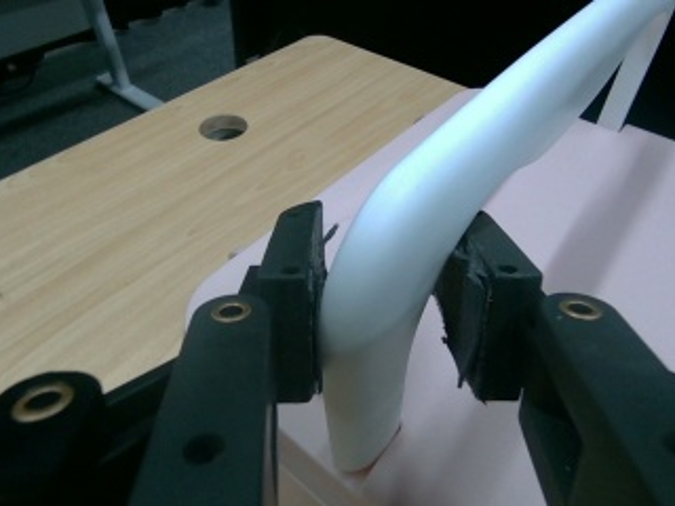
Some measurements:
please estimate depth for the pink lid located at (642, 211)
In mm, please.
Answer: around 225 mm
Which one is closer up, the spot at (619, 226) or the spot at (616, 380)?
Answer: the spot at (616, 380)
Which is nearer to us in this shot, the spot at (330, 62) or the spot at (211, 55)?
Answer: the spot at (330, 62)
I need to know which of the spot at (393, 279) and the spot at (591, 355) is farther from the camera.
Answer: the spot at (393, 279)
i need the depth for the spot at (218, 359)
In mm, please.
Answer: around 66 mm
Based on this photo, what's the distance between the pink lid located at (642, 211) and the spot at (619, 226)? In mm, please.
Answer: around 20 mm
